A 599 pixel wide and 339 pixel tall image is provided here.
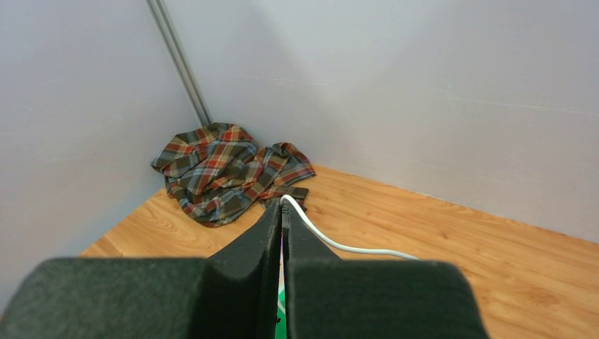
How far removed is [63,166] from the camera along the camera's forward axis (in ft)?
2.257

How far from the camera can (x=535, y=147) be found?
465 millimetres

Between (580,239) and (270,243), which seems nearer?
(270,243)

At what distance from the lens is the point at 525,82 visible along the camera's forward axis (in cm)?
42.1

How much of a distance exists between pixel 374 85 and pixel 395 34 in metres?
0.100

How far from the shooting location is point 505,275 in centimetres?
48.9

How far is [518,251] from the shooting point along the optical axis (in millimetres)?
515

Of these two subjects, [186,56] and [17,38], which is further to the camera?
[186,56]

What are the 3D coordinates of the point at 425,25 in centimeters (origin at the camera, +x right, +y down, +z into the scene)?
(19.2, -21.1, 44.8)

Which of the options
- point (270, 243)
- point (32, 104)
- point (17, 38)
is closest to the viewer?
point (270, 243)

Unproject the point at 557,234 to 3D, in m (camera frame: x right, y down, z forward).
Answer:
(0.454, 0.117, 0.523)

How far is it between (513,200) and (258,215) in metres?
0.506

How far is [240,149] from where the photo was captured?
831mm

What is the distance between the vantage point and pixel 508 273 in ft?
1.605

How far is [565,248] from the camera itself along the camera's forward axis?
502 millimetres

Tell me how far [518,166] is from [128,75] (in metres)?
0.858

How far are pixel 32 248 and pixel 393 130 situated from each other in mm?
830
